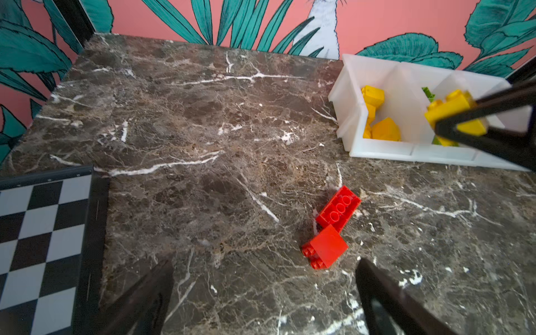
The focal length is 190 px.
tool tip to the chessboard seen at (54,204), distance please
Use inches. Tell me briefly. It measures 9.6 inches.
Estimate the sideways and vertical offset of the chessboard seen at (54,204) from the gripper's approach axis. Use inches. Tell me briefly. The gripper should go 8.7 inches left and 1.5 inches down.
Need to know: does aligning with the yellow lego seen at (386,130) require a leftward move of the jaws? No.
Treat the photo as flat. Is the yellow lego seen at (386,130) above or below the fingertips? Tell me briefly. The yellow lego seen at (386,130) appears above the fingertips in the photo.
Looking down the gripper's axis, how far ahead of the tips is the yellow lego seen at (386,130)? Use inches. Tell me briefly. Around 10.0 inches forward.
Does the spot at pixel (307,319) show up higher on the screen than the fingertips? No.
